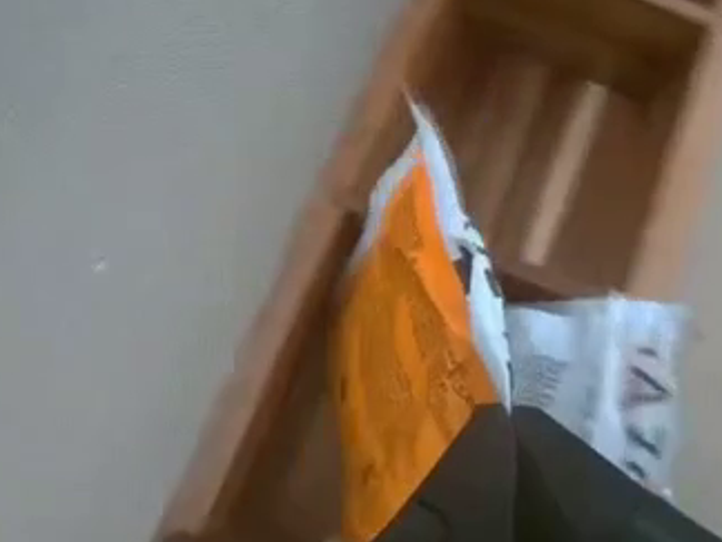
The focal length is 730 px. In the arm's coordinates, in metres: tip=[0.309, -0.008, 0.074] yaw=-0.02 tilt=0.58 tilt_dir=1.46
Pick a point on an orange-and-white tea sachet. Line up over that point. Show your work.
Orange-and-white tea sachet: at (402, 355)
Going straight down, the gripper lands at: (460, 452)
Gap right in the picture ~ -0.016 m
Gap up in the picture ~ 0.016 m
Picture right, in the arm's axes = (cos(yaw), sin(yaw)) = (cos(-0.02), sin(-0.02)) = (1.000, -0.020)
Picture up, in the arm's axes = (-sin(yaw), cos(yaw)) = (0.020, 1.000)
Move = gap right * picture right + gap up * picture up = -0.016 * (1.000, -0.020) + 0.016 * (0.020, 1.000) = (-0.016, 0.016) m
New position = tip + move = (0.309, -0.008) + (-0.016, 0.016) = (0.293, 0.008) m
Distance to move = sqrt((-0.016)**2 + 0.016**2) = 0.023 m
Lined up before the move (within 0.02 m)? 0.023 >= 0.02, so no
